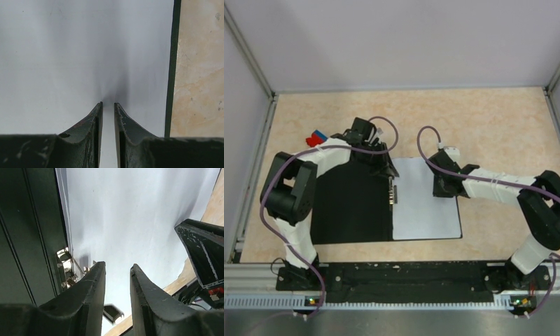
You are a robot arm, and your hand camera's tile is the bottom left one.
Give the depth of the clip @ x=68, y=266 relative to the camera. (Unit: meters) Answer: The clip @ x=68, y=266 sits about 0.181 meters away.
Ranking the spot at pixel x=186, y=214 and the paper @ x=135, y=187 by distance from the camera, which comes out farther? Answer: I think the spot at pixel x=186, y=214.
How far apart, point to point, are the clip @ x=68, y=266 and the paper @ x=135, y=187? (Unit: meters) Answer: About 0.087 meters apart.
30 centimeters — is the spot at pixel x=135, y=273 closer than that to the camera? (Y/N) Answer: Y
